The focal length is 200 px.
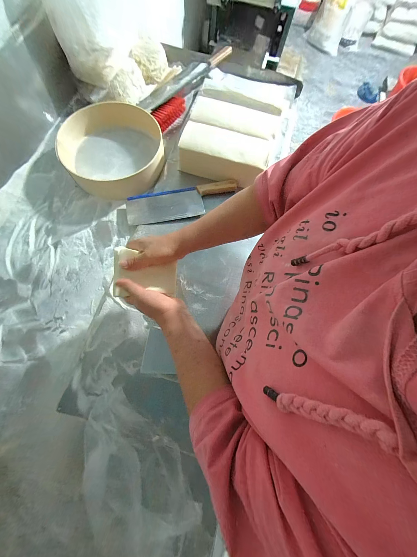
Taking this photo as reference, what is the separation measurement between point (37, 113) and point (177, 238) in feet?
2.236

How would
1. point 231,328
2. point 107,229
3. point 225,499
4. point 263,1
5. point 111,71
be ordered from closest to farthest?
point 225,499, point 231,328, point 107,229, point 111,71, point 263,1

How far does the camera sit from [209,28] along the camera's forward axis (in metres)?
1.388

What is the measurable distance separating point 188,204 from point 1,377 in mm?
600

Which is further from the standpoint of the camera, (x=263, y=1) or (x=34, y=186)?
(x=263, y=1)

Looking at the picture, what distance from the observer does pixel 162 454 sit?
40.2 cm

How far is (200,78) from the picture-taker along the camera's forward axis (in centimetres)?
72.7

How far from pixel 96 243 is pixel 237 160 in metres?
0.443

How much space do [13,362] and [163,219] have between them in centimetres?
48.6

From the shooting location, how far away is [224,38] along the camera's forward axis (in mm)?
1446

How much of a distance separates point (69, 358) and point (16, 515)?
282 millimetres

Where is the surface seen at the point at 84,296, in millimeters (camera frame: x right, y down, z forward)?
(-317, 46, 507)

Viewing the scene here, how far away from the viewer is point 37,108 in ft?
1.979

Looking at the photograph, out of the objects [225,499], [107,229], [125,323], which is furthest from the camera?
[107,229]

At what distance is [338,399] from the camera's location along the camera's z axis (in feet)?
0.459

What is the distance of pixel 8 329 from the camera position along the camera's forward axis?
1.521 feet

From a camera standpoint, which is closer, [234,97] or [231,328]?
[231,328]

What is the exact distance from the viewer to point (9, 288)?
494 mm

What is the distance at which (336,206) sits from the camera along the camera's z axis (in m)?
0.194

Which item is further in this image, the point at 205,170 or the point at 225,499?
the point at 205,170

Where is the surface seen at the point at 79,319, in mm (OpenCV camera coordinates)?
(-318, 100, 488)

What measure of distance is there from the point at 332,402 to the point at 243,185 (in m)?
0.588

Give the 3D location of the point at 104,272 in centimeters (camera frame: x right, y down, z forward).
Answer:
(-27.4, -1.7, 52.6)
